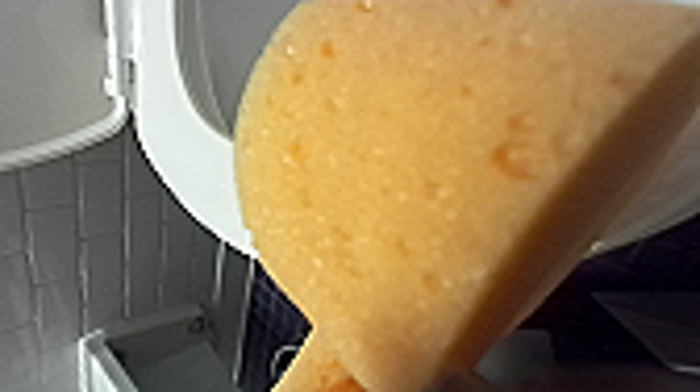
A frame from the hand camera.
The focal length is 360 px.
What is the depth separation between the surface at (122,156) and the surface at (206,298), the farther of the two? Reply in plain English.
I'd say 0.294 meters.
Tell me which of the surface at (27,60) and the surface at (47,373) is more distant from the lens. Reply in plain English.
The surface at (47,373) is the more distant one.
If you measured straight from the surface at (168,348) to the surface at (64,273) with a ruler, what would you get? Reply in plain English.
That's roughly 0.346 meters.
